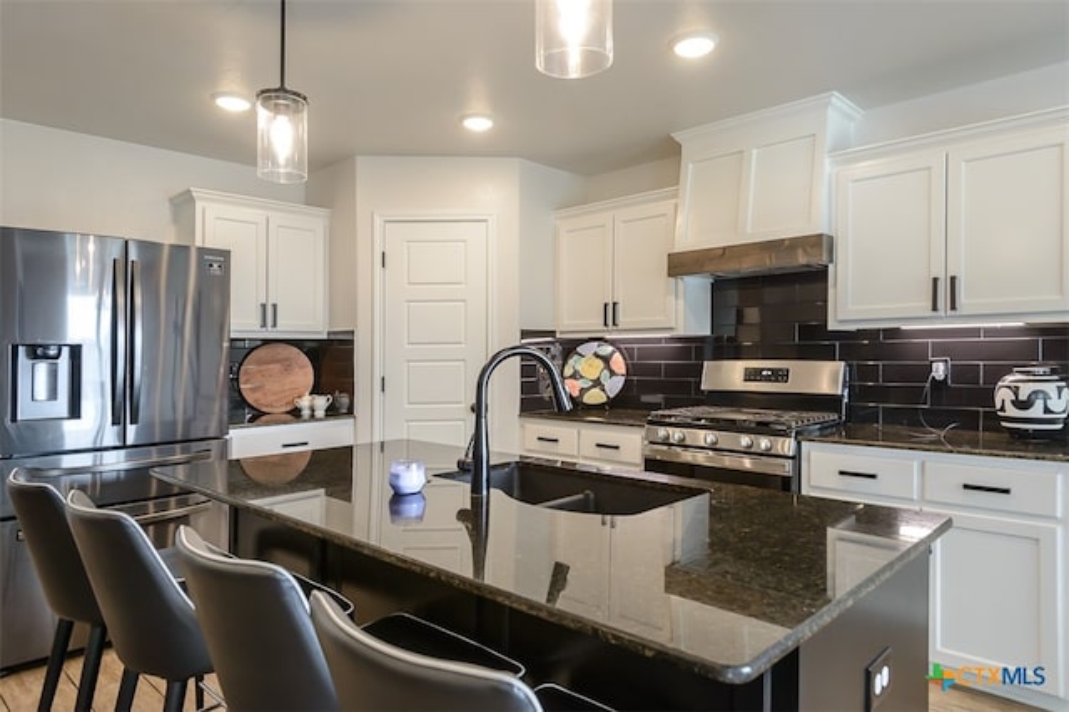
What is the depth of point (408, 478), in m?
1.683
